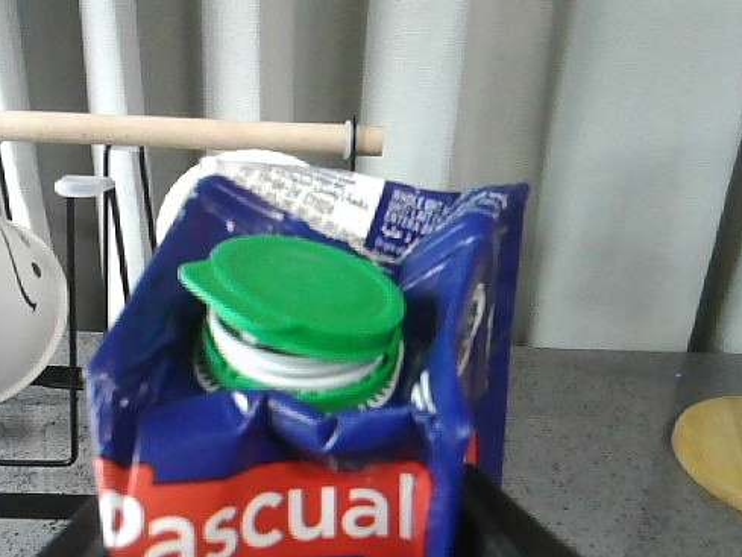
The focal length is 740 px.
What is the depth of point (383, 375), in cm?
9.7
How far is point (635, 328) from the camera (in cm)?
54.0
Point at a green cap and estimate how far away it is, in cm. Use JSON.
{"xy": [311, 299], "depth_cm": 9.6}
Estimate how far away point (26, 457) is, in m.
0.397
